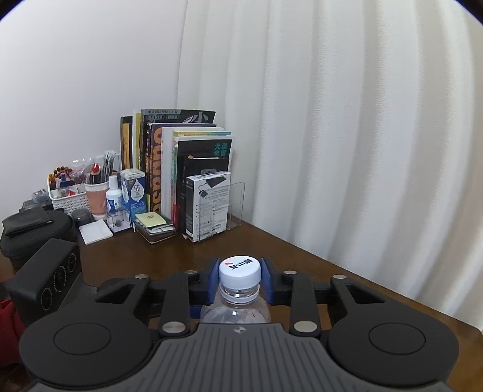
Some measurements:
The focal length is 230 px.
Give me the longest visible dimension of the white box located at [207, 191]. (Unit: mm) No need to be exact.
148mm

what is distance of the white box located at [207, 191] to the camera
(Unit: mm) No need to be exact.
470mm

